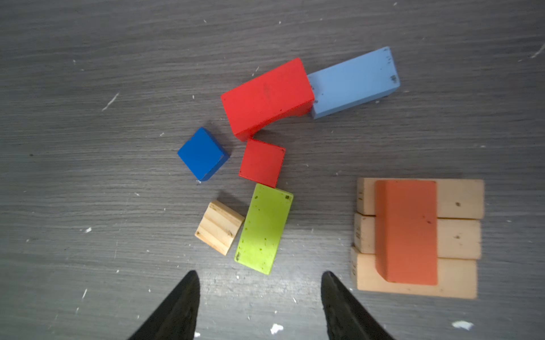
In gripper terms, how much left/right and up/down until the tool tip points at the orange bar at 406,233?
Adjust 8.7 cm to the right and 0.4 cm up.
The lime green bar at 264,230 sideways from the fingers: how far?
0.2 cm to the right, roughly.
Project the fingertip-to-lime green bar at 264,230 vector onto the approach axis: how long is it?
4.8 cm more.
